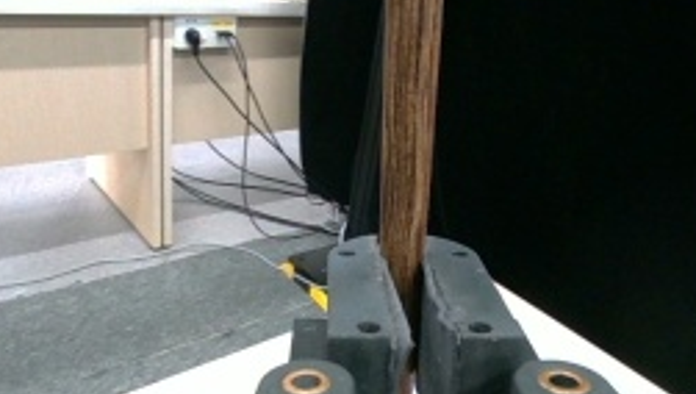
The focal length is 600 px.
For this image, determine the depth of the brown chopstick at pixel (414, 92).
8.9 cm
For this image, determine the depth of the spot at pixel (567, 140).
127.9 cm
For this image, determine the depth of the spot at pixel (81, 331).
142.4 cm
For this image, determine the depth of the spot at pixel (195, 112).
167.3 cm
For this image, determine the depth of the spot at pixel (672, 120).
112.3 cm
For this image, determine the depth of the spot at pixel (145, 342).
141.8 cm
